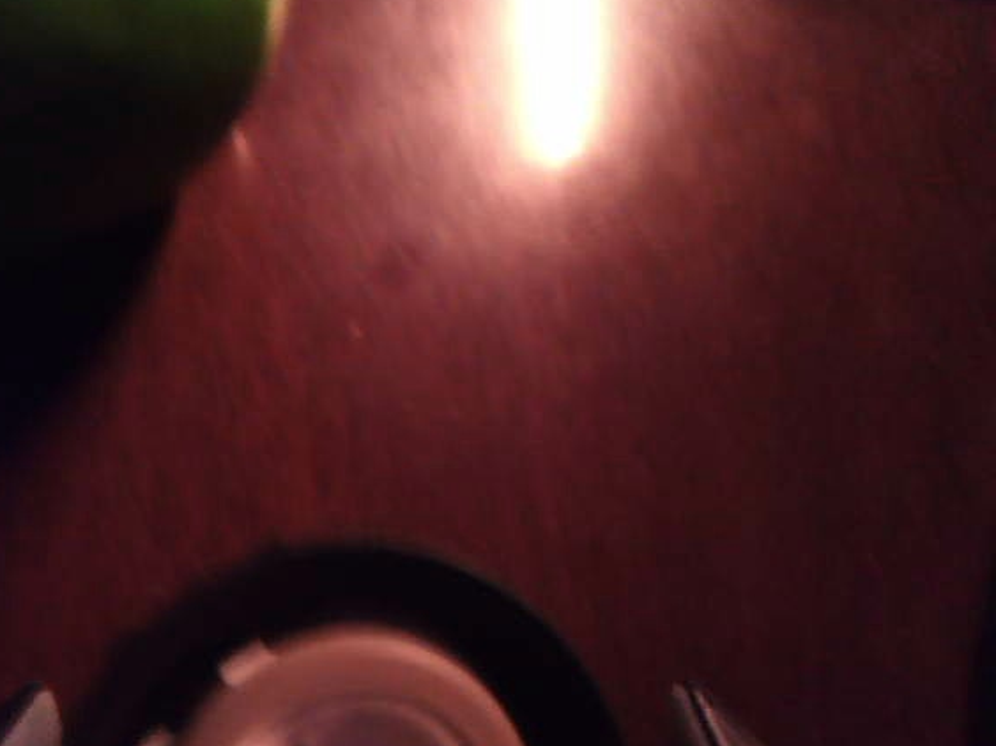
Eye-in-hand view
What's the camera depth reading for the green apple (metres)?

I'd say 0.078 m.

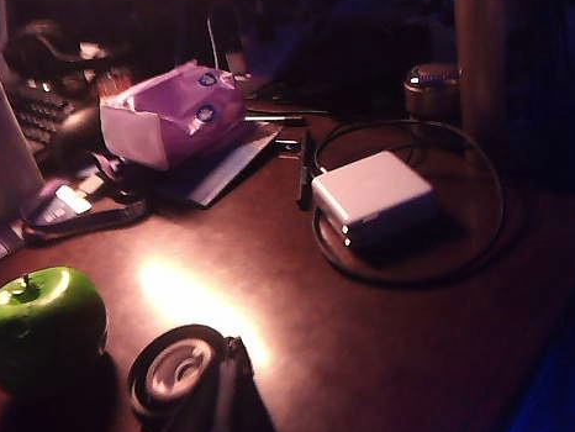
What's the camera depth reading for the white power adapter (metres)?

I'd say 0.447 m.

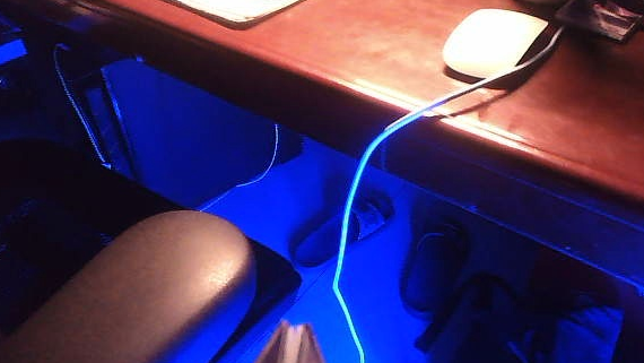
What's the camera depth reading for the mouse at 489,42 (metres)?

I'd say 0.392 m.

